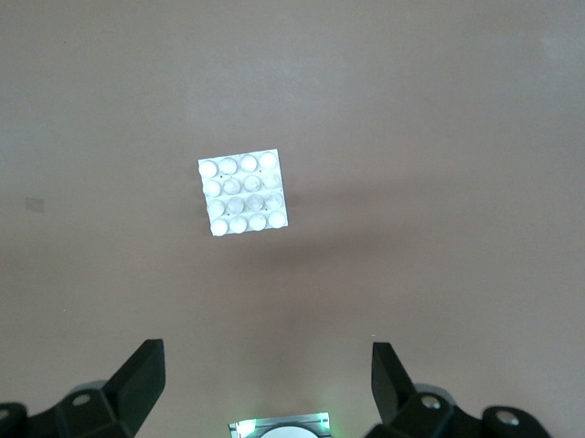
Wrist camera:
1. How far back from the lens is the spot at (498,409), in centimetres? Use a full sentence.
The spot at (498,409) appears at a camera distance of 9.9 centimetres.
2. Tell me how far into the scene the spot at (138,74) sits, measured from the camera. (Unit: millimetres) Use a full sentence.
The z-distance from the camera to the spot at (138,74) is 532 millimetres.
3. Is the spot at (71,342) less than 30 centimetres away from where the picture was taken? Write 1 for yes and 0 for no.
0
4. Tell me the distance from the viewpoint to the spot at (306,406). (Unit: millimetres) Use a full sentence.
The spot at (306,406) sits 687 millimetres from the camera.
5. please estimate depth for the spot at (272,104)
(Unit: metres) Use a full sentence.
The z-distance from the camera to the spot at (272,104) is 0.547 metres.
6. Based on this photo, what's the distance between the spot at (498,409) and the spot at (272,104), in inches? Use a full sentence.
Measured point to point, the spot at (498,409) and the spot at (272,104) are 20.2 inches apart.
